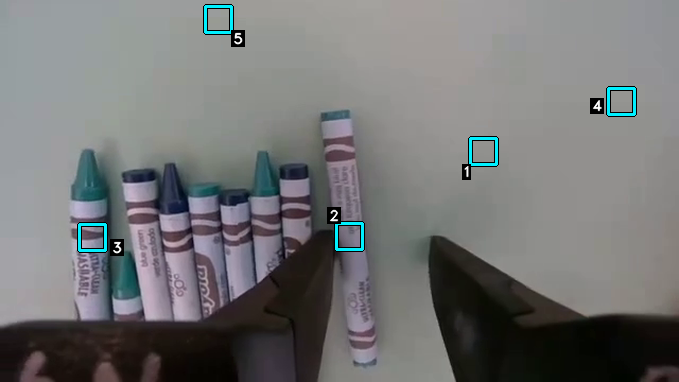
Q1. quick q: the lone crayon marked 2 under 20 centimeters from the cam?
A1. Yes

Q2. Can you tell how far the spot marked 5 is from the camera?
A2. About 8.5 centimeters

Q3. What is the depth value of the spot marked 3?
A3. About 9.2 centimeters

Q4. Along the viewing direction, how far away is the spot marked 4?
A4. About 10.3 centimeters

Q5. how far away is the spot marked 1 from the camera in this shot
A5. About 10.1 centimeters

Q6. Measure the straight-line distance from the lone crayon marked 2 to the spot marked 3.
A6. About 7.0 centimeters

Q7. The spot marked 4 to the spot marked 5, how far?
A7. About 11.7 centimeters

